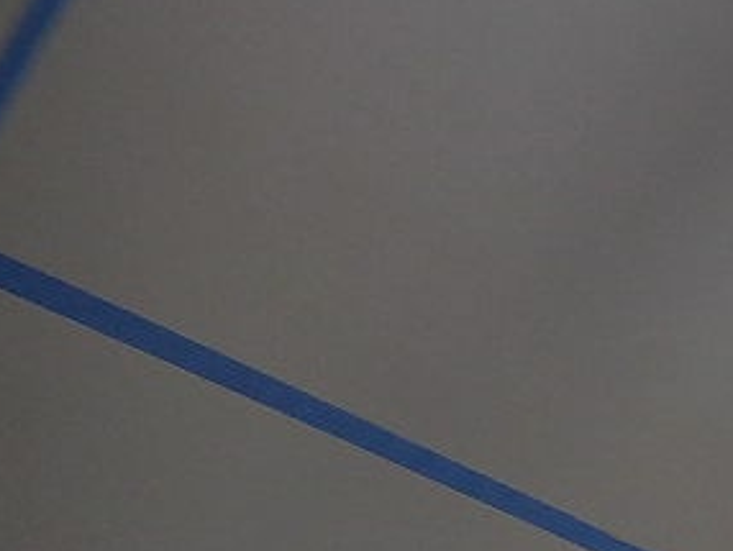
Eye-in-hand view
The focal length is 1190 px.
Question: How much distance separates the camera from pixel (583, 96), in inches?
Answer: 17.4

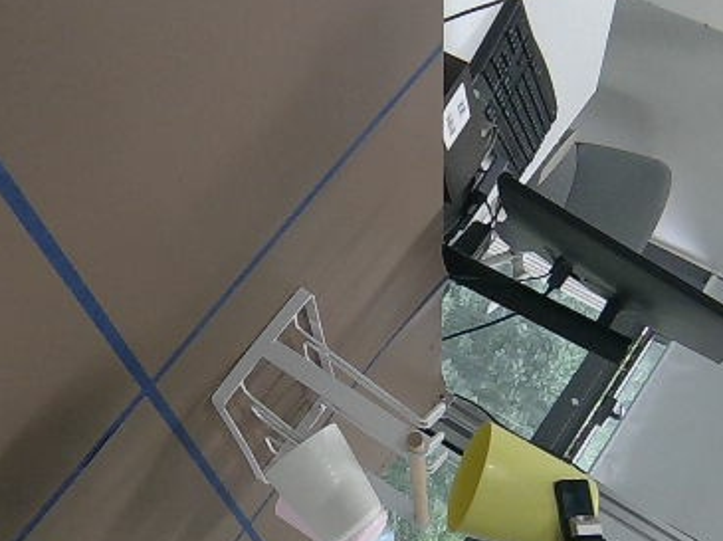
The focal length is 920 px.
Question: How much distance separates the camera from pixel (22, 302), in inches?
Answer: 20.1

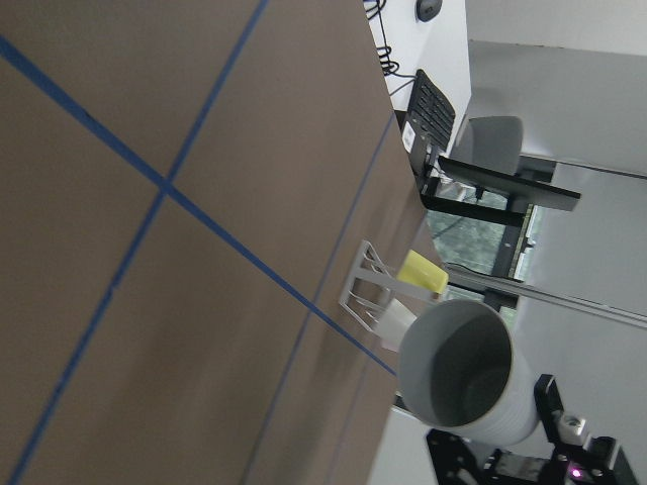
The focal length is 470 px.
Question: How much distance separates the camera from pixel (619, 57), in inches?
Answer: 80.8

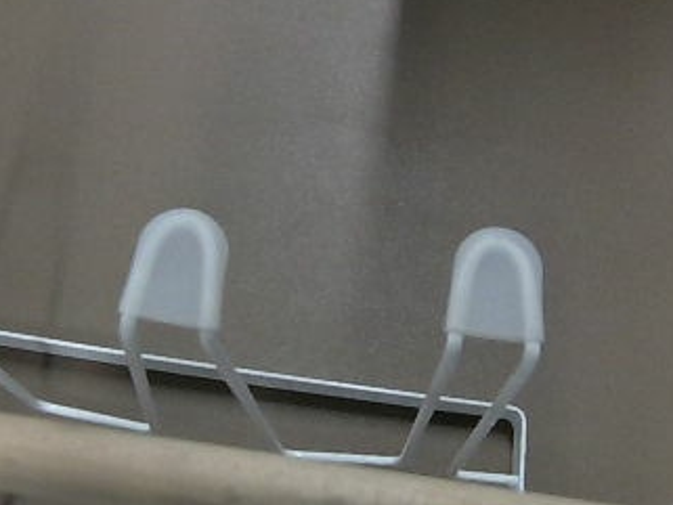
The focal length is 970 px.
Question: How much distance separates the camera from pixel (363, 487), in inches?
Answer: 6.8

